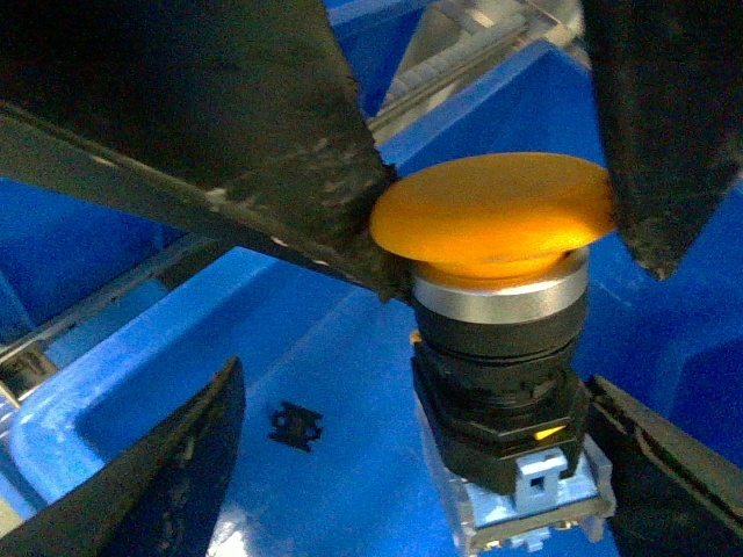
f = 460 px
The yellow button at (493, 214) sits 5.1 cm from the gripper's fingertips.
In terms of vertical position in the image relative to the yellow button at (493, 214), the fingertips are further down.
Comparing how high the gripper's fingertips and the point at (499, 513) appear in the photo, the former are higher.
